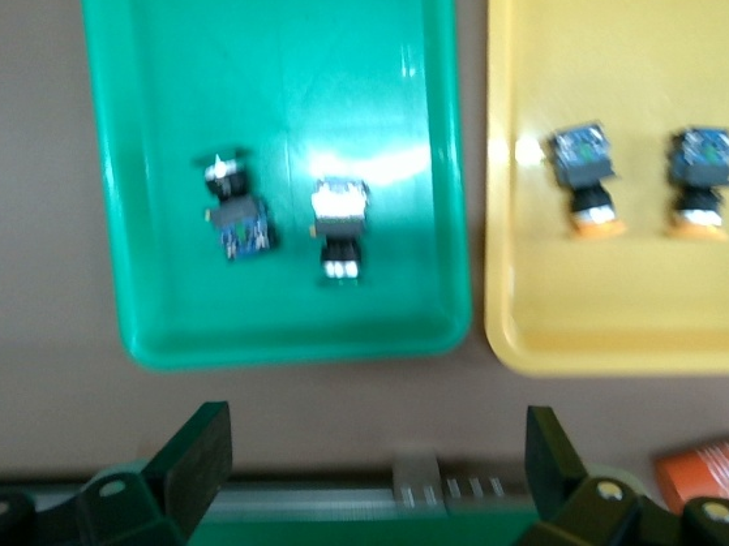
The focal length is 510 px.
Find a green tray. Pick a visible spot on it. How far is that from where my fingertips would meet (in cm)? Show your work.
Where the fingertips would meet: pixel (383, 419), depth ≈ 16.4 cm
Green tray: pixel (290, 41), depth ≈ 36.6 cm
Ahead = object depth - fingertip depth = 36.6 - 16.4 = 20.2 cm
Right of the fingertips ≈ -8.1 cm
Down from the fingertips ≈ -20.1 cm
Distance = √(ahead² + right² + down²) = √(20.2² + (-8.1)² + (-20.1)²) = 29.6 cm
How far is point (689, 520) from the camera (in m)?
0.096
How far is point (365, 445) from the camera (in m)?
0.391
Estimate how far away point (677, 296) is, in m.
0.387
